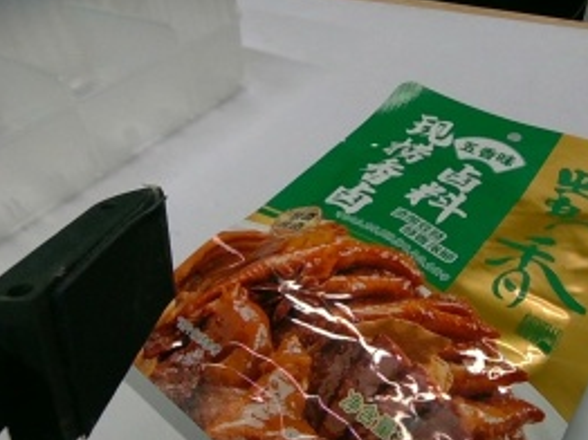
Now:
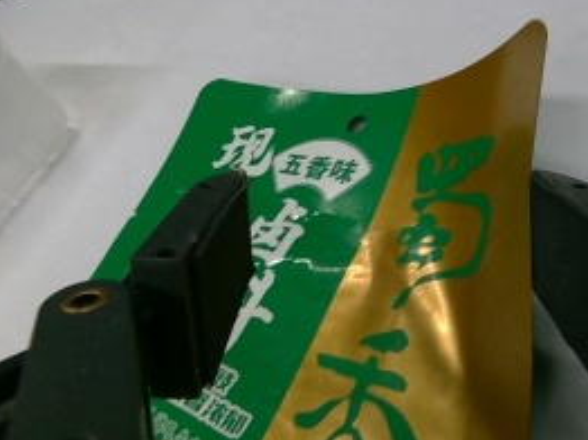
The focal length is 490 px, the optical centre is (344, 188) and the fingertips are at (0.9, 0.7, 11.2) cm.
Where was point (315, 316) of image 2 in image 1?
[494, 221]
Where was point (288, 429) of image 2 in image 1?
[482, 264]
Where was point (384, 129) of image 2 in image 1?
[535, 146]
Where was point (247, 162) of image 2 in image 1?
[434, 137]
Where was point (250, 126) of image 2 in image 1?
[435, 117]
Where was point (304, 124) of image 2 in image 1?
[475, 126]
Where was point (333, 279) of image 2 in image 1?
[504, 208]
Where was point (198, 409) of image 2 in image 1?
[423, 243]
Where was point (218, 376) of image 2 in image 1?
[434, 233]
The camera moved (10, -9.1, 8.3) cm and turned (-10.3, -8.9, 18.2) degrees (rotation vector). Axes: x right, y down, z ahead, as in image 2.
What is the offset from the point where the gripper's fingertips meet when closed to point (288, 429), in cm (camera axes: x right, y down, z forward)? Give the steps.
In image 1: (482, 264)
Lens distortion: small
Corrected for the turn = (482, 264) rotated by (10.3, 8.9, -18.2) degrees = (571, 117)
Shift in y = 117 - 429 = -312 px
Pixels from centre = 117 - 188 = -71 px
Depth = (focal length × move down - pixels from centre × move ahead) / shift = (490 × (-9.1) - (-71) × 8.3) / (-312) = (-4459 - (-589.3)) / (-312) = -3869.7 / (-312) = 12.4 cm
Right of the camera = (x - centre x) × depth / focal length = (288 - 344) × 12.4 / 490 = -1.4 cm
Down from the camera = (y - centre y) × depth / focal length = (429 - 188) × 12.4 / 490 = 6.1 cm
Offset = (right, down, depth) - fingertips = (-1.4, 6.1, 12.4) - (0.9, 0.7, 11.2) = (-2.3, 5.4, 1.2) cm
If I closed now, would that point be between the fingertips? no
